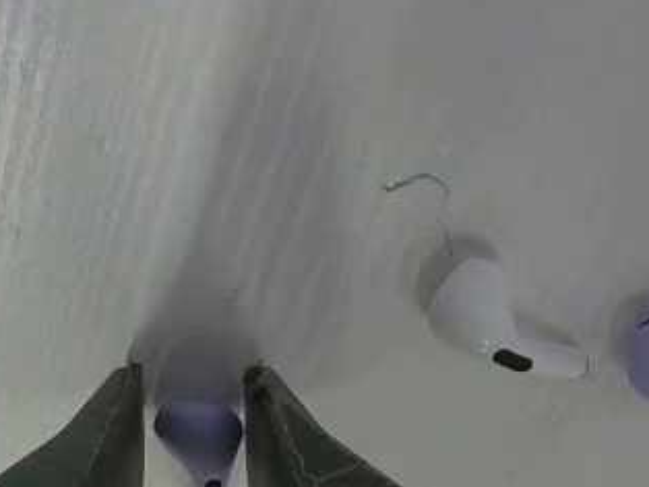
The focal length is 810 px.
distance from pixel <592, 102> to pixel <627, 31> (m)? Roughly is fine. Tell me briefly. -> Just about 0.01 m.
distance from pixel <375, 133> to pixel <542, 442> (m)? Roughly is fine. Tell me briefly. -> Just about 0.07 m.
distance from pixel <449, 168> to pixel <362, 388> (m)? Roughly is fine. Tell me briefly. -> Just about 0.04 m.
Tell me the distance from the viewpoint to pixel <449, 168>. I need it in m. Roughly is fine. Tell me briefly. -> It's roughly 0.14 m from the lens.
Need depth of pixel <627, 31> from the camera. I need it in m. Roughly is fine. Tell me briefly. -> The camera is 0.14 m from pixel <627, 31>.
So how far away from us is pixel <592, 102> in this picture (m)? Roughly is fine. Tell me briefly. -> About 0.14 m from the camera.
